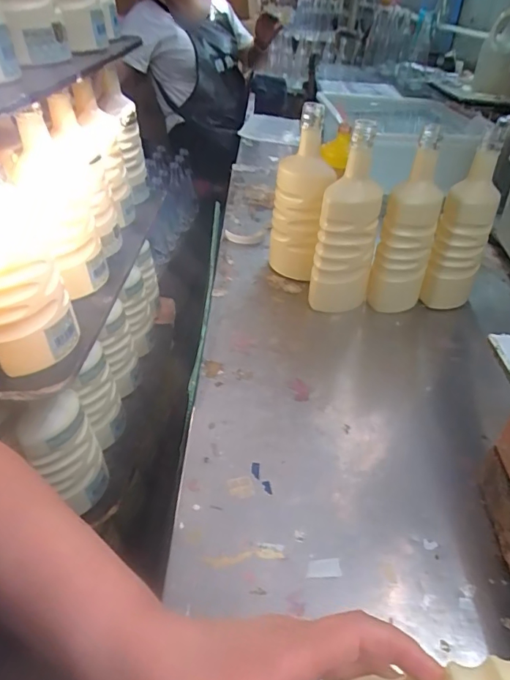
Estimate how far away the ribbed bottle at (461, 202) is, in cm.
67.9
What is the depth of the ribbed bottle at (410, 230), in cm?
66.9
